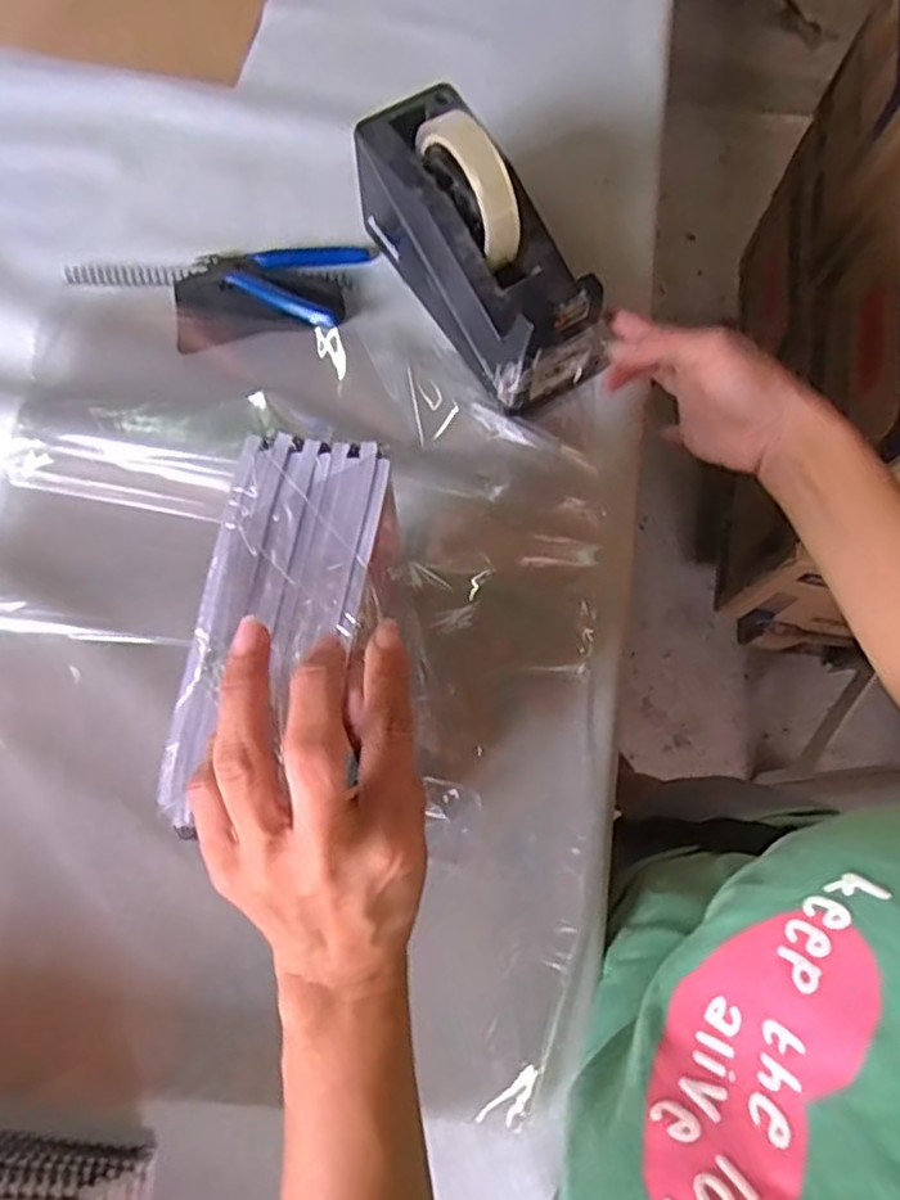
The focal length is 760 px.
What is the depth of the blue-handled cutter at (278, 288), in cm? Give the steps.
Edge pixels: (206, 262), (371, 262)
Real size parallel to the image plane ≈ 12.2 cm
Apparent size = 371 - 206 = 165 px
Distance from the camera = focal length × real size / apparent size = 760 × 12.2 / 165 = 56.2 cm
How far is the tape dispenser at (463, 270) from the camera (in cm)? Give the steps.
Edge pixels: (376, 112), (580, 385)
Real size parallel to the image plane ≈ 22.7 cm
Apparent size = √((580 - 376)² + (385 - 112)²) = 341 px
Distance from the camera = focal length × real size / apparent size = 760 × 22.7 / 341 = 50.6 cm
